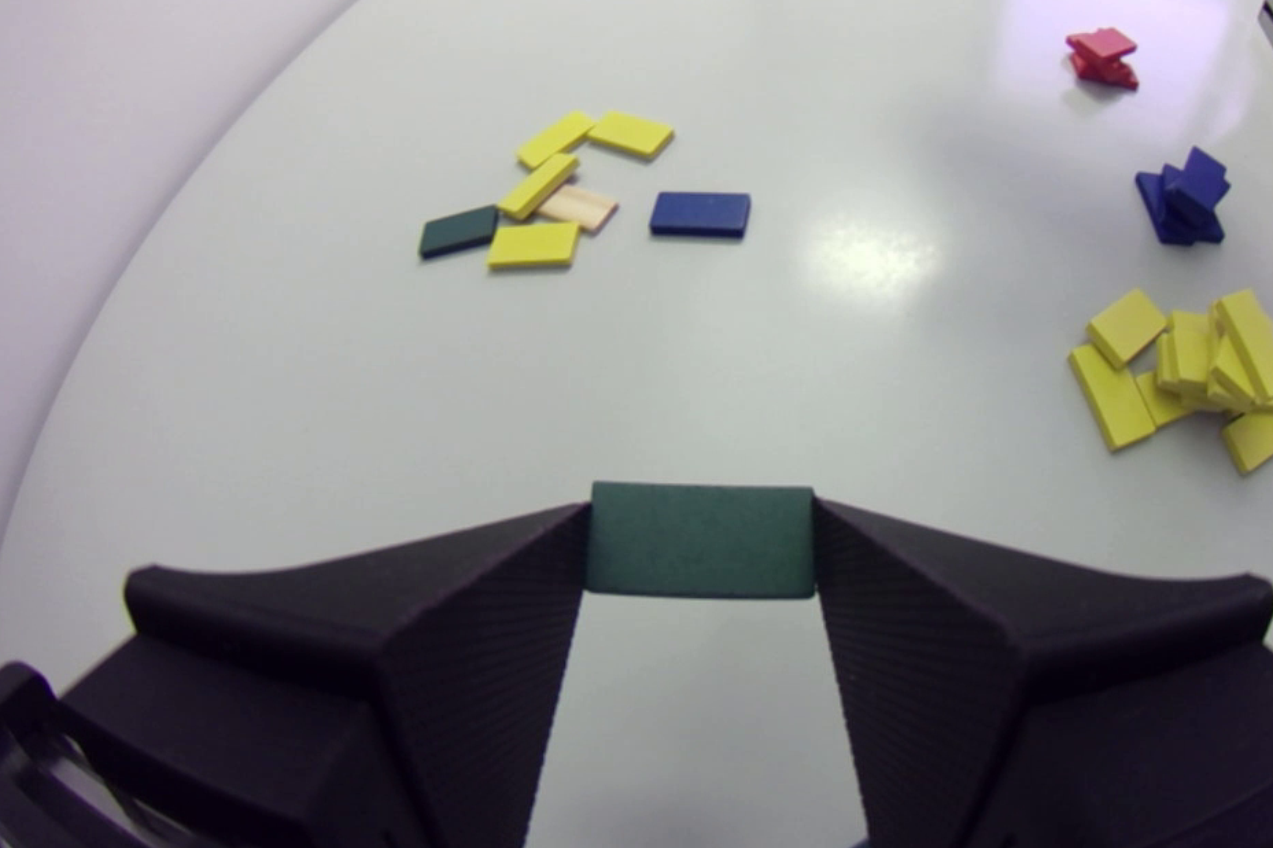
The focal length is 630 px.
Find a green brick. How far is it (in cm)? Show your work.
Location: (689, 541)
Edges: (699, 597), (702, 486)
Span in pixels = sqrt((702 - 699)^2 + (597 - 486)^2) = 111 px
Real span ≈ 2.6 cm
Depth = focal length * real span / span in pixels = 630 * 2.6 / 111 = 14.8 cm
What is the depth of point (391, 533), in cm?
22.2
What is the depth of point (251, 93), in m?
0.476
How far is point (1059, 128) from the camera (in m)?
0.270
